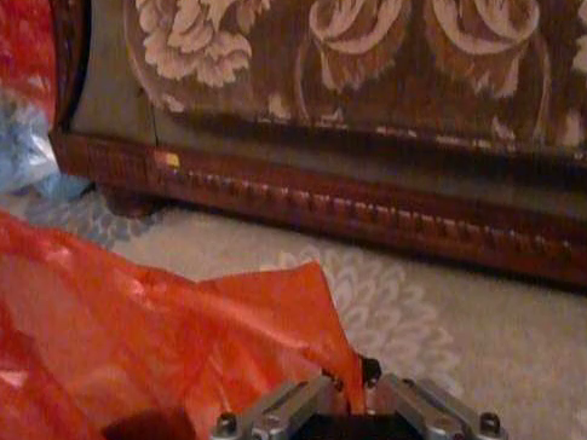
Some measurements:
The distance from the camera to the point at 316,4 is 0.537 m.
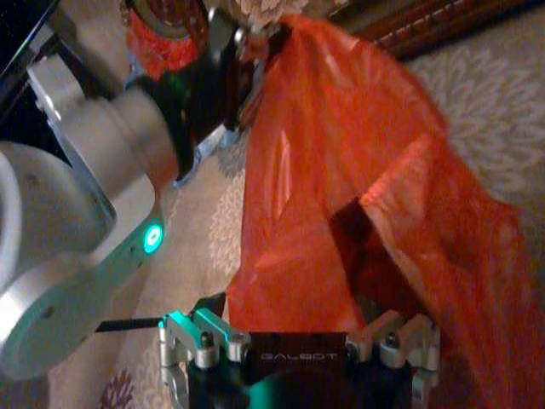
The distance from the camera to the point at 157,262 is 1.137 m.
